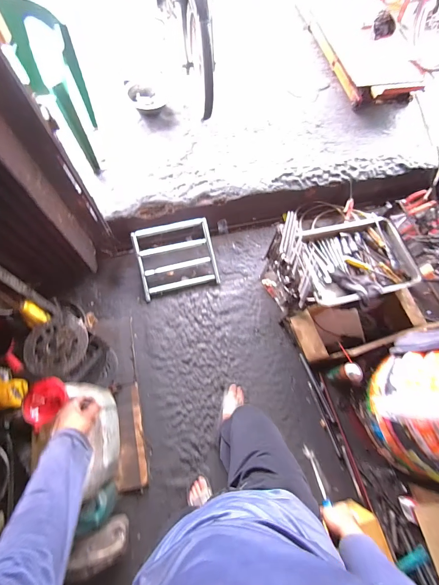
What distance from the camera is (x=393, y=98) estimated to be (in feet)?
6.563

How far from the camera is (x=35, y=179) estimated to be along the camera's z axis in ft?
3.202

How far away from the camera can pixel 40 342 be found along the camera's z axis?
1.040 m

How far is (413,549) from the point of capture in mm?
1062

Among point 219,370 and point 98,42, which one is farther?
point 98,42

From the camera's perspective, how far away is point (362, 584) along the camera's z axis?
0.887ft

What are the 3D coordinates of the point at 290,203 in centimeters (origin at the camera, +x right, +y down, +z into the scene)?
(42.5, -52.9, 171.6)

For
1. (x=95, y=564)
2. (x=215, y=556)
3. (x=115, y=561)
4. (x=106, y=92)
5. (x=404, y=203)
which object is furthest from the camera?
(x=106, y=92)

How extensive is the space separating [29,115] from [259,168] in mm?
1176

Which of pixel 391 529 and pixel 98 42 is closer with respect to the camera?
pixel 391 529

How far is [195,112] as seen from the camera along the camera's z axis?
73.29 inches

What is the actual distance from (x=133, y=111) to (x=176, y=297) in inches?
49.46

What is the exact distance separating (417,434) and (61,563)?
0.987 meters

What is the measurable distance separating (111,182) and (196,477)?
1.555 meters

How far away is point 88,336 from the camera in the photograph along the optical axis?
3.465ft

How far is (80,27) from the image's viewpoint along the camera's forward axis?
180.8cm

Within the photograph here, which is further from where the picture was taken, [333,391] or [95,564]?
[333,391]

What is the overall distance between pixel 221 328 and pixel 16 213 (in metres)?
1.016

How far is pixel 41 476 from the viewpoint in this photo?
473 mm

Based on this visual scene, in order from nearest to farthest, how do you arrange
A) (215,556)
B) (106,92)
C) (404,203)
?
(215,556)
(404,203)
(106,92)

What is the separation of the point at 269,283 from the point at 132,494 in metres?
1.172

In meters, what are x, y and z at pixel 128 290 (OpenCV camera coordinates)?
(-0.491, -0.009, 1.553)

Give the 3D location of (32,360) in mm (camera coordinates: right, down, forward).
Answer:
(-655, 239, 1007)
